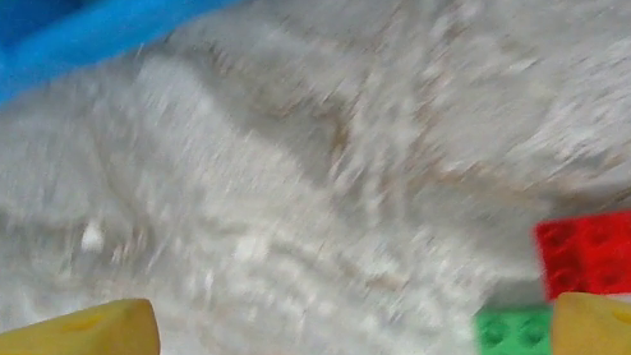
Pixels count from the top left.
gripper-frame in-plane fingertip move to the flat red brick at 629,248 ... 11 centimeters to the right, 5 centimeters down
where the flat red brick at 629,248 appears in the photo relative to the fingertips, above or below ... above
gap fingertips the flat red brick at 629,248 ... 15 centimeters
